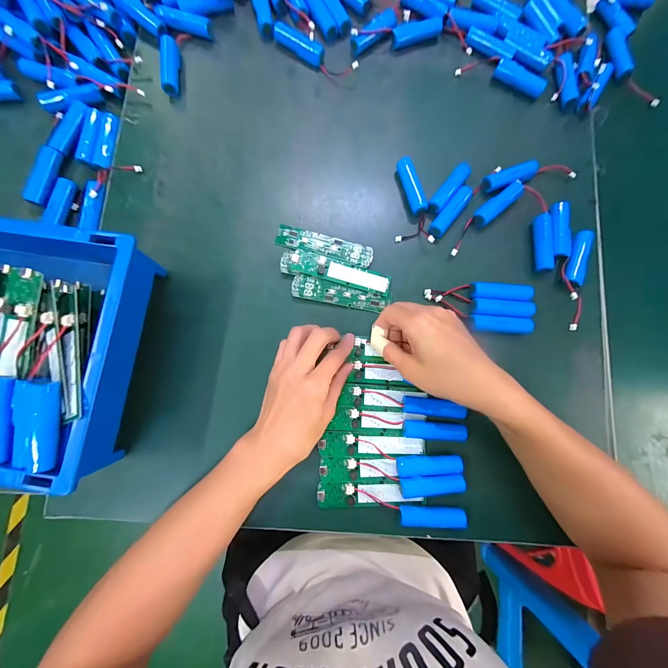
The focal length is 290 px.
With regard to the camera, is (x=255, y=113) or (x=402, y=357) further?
(x=255, y=113)

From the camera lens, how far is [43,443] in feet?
0.744

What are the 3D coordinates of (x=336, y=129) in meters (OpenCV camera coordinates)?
(0.003, -0.259, 0.371)

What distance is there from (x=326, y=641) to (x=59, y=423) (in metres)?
0.264

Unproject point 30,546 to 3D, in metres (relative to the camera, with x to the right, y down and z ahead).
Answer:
(-0.951, 0.667, 0.921)

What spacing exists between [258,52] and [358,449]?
508 millimetres

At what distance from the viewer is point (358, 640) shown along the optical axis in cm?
22.0

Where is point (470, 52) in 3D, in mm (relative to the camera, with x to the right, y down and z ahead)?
(180, -371, 387)

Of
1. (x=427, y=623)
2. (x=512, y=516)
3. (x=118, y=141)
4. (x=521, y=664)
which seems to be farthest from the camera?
(x=521, y=664)

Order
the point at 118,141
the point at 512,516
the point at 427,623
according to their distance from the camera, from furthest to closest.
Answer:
the point at 118,141 → the point at 512,516 → the point at 427,623

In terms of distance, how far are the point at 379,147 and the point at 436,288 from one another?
0.195m

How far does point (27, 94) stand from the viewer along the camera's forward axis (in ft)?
1.181

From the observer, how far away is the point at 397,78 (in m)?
0.384

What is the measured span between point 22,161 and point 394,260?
474 millimetres

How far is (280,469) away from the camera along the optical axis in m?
0.281

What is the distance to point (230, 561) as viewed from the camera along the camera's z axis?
41.1 cm

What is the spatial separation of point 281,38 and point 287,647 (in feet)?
2.065

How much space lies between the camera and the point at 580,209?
14.81 inches

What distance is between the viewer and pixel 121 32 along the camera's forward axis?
0.361 m

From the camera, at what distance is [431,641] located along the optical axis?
21.4 cm

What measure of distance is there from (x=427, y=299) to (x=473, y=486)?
0.695ft

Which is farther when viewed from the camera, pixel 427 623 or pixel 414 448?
pixel 414 448

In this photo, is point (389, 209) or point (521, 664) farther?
point (521, 664)
